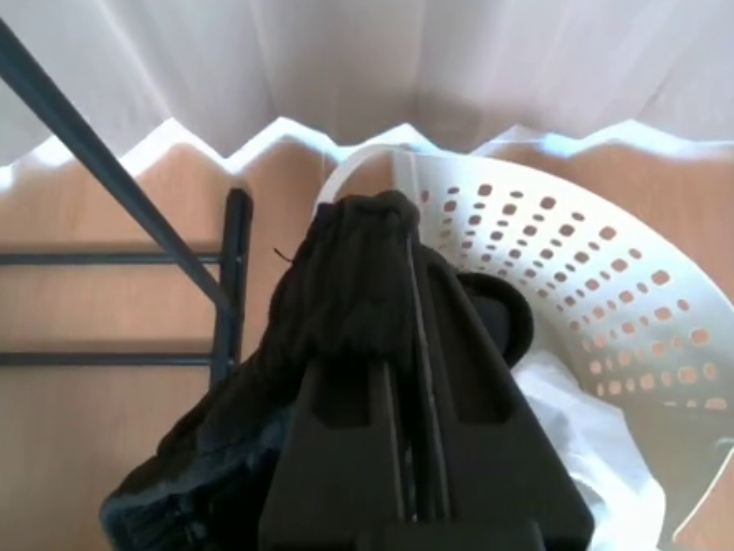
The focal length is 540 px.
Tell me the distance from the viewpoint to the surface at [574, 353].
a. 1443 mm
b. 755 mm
b
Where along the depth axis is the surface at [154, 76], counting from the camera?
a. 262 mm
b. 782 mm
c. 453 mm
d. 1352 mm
b
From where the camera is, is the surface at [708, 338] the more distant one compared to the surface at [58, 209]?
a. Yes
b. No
b
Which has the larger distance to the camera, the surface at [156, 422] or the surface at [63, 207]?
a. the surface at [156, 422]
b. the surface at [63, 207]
b
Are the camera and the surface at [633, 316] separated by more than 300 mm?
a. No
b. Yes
b
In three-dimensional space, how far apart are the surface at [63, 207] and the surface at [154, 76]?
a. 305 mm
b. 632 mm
a
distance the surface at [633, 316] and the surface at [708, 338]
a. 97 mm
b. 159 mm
a
